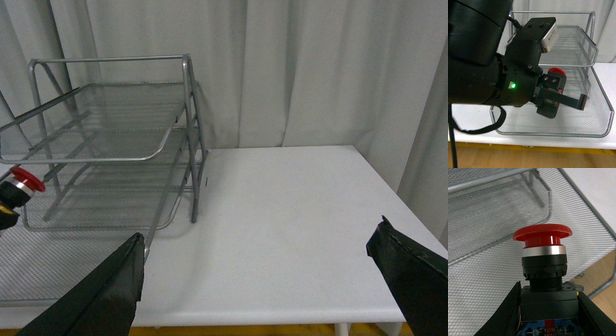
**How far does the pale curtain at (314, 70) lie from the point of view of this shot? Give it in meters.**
Looks like 0.606 m.

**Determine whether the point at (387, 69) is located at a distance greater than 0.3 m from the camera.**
yes

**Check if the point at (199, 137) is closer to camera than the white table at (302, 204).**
no

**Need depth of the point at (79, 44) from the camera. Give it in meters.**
0.581 m.

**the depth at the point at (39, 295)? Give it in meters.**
Maybe 0.354 m.

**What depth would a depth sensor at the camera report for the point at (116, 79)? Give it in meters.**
0.626 m, roughly.

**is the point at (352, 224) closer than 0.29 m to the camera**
no

